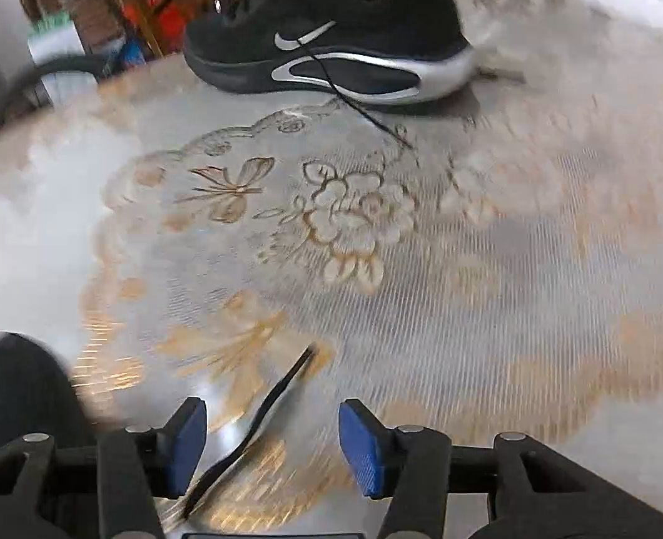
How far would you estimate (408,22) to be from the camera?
27.7 centimetres

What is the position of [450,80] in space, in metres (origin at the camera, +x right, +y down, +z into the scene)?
(0.083, -0.128, 0.294)

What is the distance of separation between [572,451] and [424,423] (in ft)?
0.212

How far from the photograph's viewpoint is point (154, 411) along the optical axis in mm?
204

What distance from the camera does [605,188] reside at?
0.817 ft

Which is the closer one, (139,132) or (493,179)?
(493,179)

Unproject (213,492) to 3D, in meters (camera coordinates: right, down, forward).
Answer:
(-0.047, 0.092, 0.173)

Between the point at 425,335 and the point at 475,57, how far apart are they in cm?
21.1

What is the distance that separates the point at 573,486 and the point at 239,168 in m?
0.296

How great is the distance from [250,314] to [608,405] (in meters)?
0.177

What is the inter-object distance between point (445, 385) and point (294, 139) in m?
0.214

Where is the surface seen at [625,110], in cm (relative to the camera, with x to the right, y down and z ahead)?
(23.5, -12.5, 29.9)

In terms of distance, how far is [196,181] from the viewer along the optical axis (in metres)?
0.321

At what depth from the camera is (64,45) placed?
1.348m

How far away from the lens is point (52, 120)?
1.594 feet

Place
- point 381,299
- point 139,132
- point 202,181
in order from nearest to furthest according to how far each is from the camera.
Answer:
point 381,299
point 202,181
point 139,132

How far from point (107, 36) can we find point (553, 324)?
192.2 centimetres

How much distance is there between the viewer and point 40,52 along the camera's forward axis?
4.366 feet

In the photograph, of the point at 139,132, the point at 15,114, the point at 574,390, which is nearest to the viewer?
the point at 574,390

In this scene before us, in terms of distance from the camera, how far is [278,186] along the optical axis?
297 millimetres

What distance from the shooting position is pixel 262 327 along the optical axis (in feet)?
0.744

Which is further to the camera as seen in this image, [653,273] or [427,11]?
[427,11]
